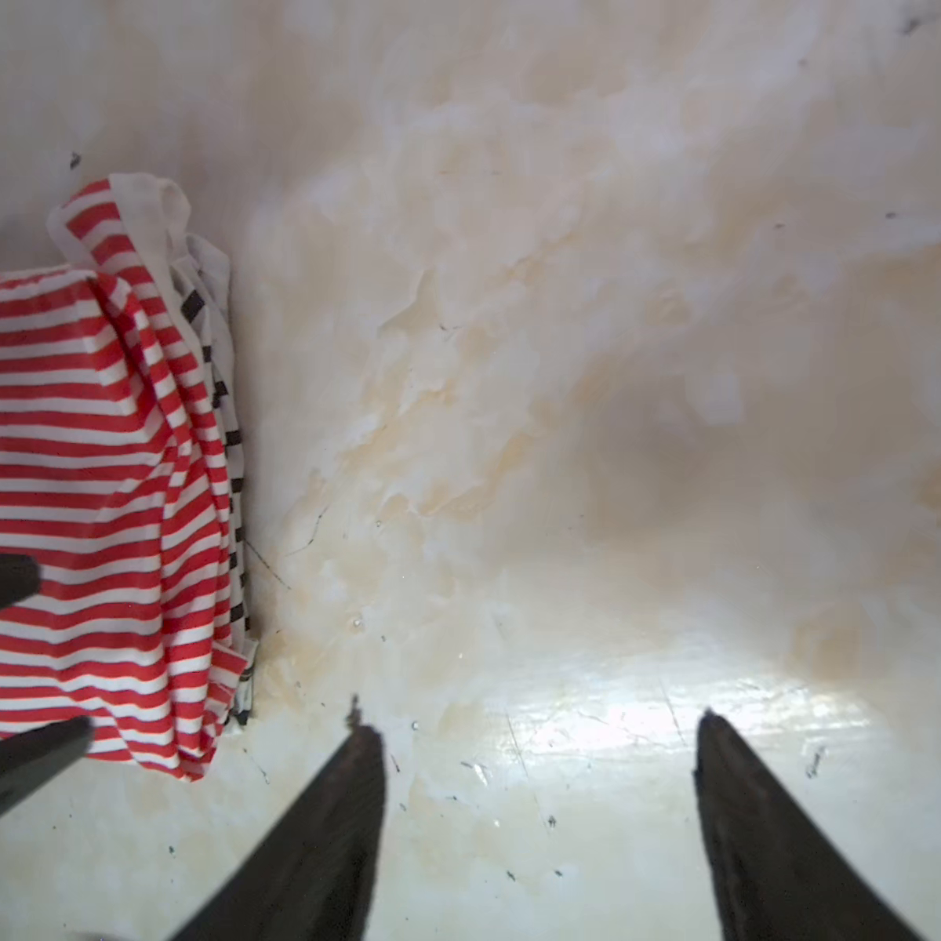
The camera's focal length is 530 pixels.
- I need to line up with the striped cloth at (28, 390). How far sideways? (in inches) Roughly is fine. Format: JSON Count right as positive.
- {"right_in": -6}
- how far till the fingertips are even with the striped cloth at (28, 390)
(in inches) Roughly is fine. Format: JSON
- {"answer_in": 4}
